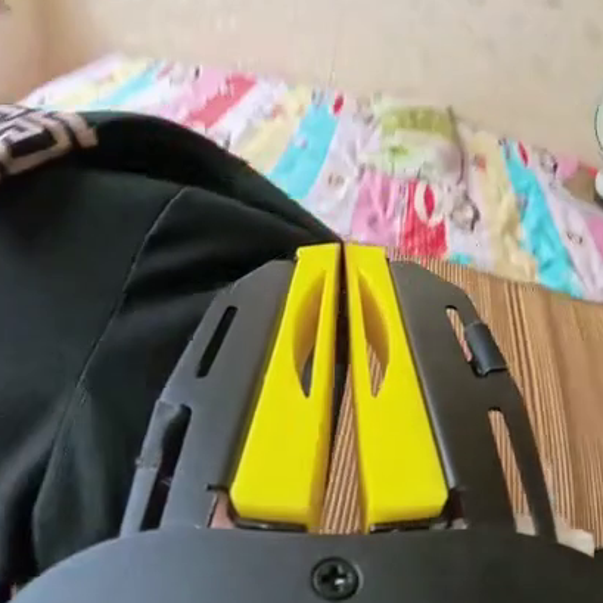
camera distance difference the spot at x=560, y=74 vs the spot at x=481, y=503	105.3 cm
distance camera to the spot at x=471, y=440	6.8 cm
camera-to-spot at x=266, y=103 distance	122.5 cm
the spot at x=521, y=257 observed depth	83.6 cm
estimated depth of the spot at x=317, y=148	106.1 cm
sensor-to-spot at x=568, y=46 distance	104.0 cm
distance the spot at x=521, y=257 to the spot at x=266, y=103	90.4 cm
